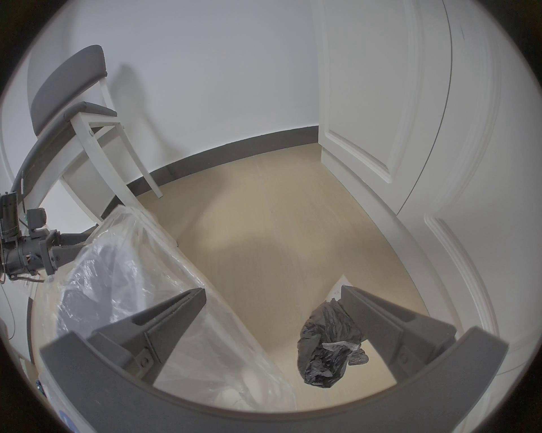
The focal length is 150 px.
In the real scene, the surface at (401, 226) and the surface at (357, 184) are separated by 178 mm, point to point.
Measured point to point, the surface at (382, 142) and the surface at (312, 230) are 263 mm apart.
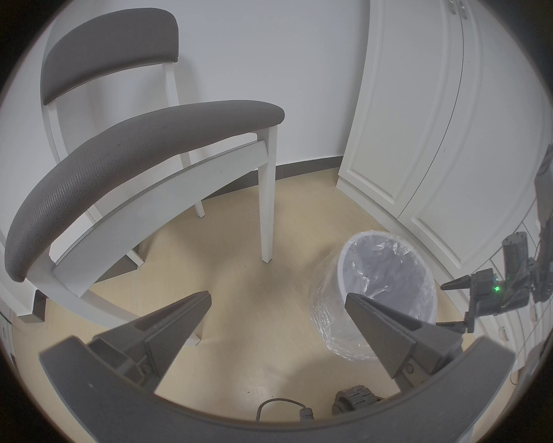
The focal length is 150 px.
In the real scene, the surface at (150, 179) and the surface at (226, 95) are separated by 472 mm, point to point.
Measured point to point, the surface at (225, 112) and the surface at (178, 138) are 58 mm apart.
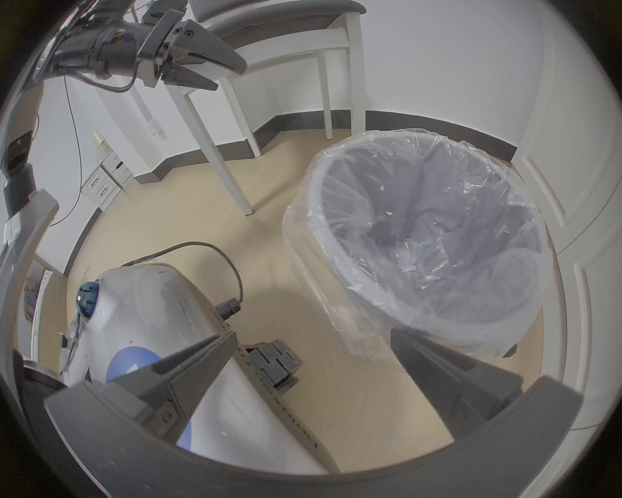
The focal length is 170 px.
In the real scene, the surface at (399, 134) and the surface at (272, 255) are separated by 345 mm, point to point.
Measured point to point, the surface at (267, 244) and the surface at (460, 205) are 395 mm apart.
